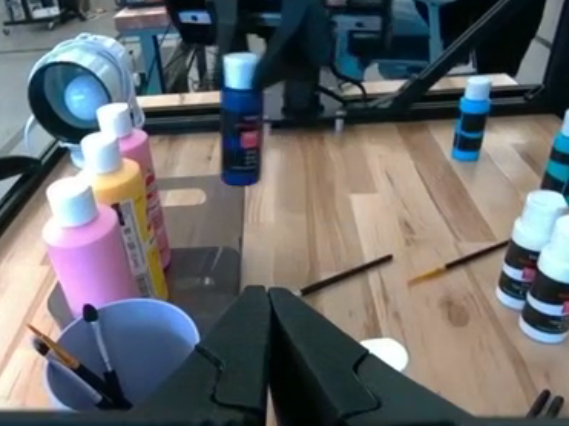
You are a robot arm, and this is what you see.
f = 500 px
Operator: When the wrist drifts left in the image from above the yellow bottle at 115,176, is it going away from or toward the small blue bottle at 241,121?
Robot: away from
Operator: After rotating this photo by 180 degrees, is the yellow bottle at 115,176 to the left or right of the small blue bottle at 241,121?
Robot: right
